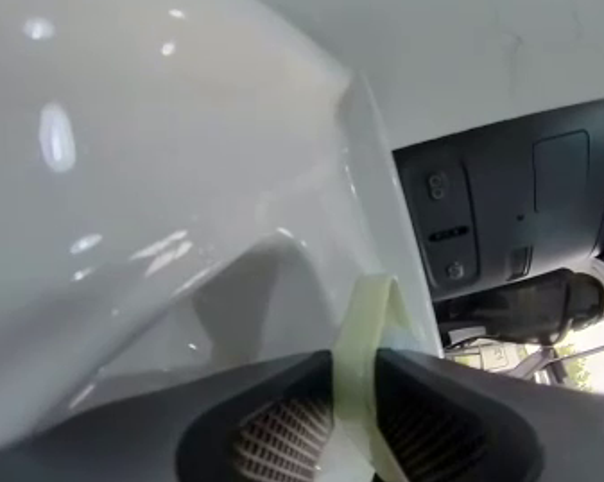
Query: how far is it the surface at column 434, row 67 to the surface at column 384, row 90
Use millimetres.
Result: 39 millimetres
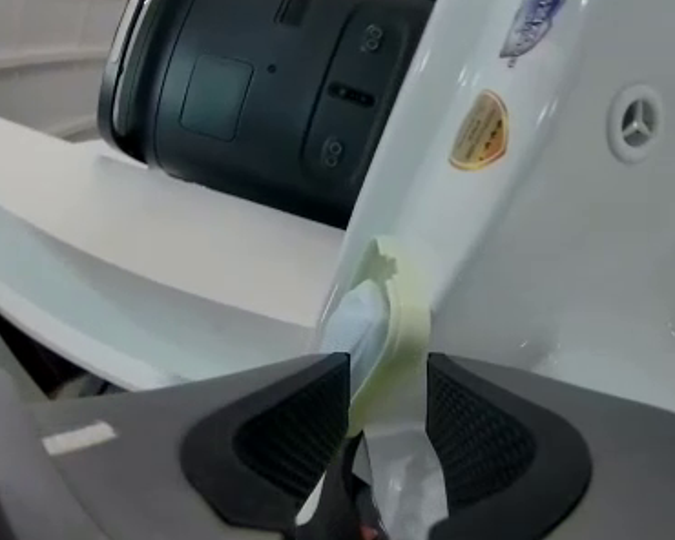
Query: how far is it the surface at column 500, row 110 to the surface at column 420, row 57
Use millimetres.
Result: 74 millimetres
